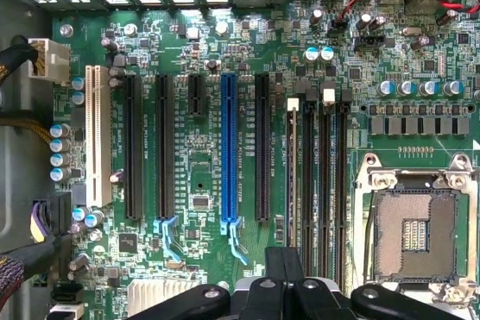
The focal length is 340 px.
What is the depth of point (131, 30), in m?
0.21
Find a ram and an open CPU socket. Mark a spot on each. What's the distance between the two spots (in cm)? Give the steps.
Ram: at (290, 178), depth ≈ 21.4 cm
Open CPU socket: at (415, 234), depth ≈ 21.3 cm
Difference in the image plane ≈ 8.7 cm
Depth difference = 21.4 - 21.3 = 0.1 cm
Total distance = sqrt(difference in the image plane^2 + depth difference^2) = sqrt(8.7^2 + 0.1^2) = 8.7 cm
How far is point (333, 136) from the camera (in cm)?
21.3
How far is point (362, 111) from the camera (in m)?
0.21
